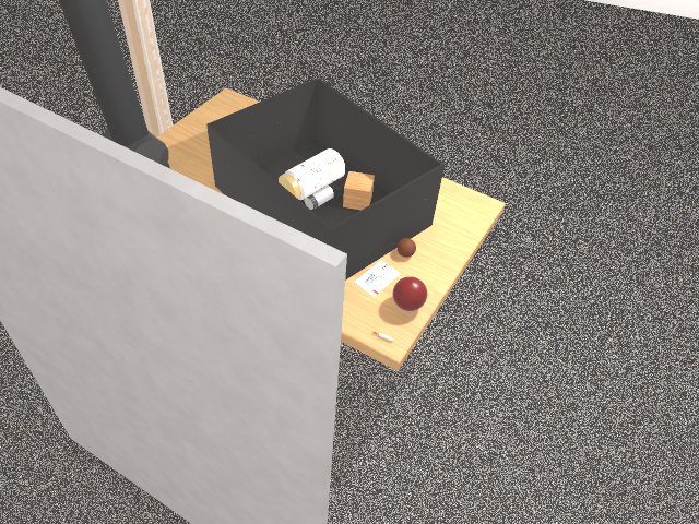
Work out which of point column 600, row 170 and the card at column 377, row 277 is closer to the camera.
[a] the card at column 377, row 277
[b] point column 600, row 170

[a]

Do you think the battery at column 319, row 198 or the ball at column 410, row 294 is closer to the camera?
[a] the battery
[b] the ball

[b]

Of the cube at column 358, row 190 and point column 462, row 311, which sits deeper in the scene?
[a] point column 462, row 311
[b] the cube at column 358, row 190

[a]

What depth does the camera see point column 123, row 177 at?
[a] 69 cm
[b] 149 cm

[a]

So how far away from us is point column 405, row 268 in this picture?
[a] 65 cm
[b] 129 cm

[b]

